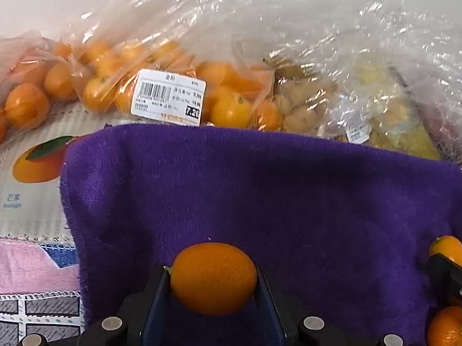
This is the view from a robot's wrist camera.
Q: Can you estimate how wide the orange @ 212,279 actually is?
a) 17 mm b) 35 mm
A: b
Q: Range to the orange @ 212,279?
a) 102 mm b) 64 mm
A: a
